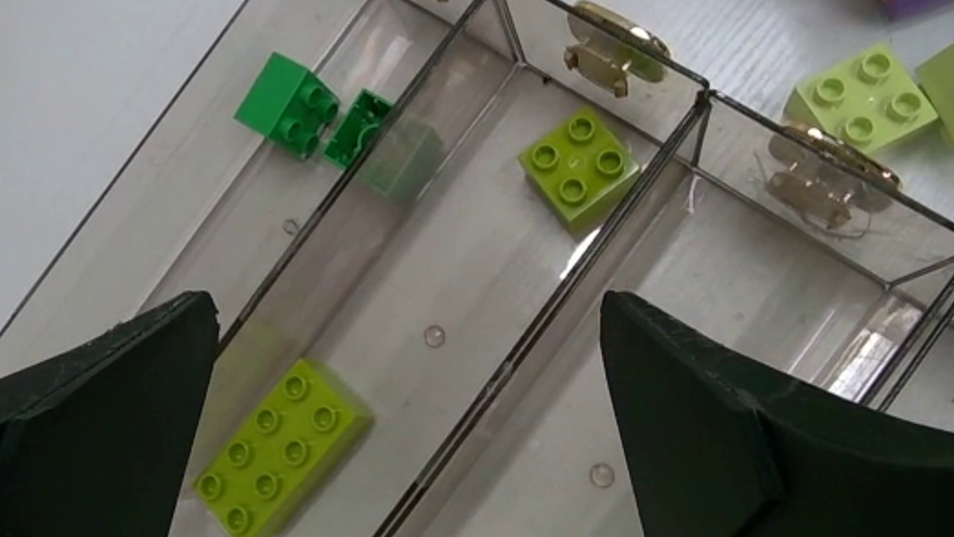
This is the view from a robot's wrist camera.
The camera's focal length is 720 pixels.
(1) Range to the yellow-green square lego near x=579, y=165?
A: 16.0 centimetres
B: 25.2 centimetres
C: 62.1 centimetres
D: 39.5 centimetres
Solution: B: 25.2 centimetres
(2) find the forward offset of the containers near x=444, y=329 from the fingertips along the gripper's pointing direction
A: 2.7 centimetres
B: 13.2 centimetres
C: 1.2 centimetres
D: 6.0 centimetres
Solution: D: 6.0 centimetres
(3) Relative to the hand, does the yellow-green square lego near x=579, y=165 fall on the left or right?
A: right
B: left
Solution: A: right
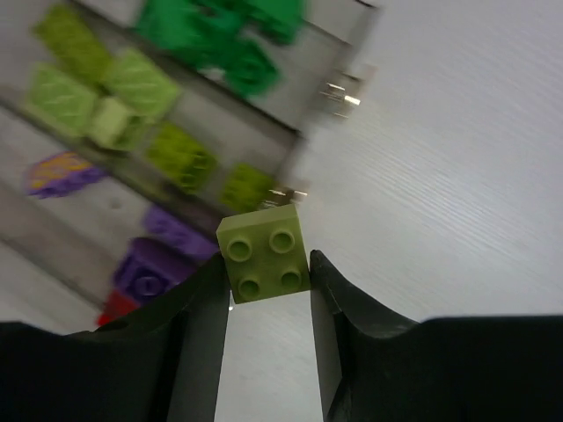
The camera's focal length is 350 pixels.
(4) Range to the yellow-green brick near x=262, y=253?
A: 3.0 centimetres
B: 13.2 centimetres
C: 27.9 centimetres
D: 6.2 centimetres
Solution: B: 13.2 centimetres
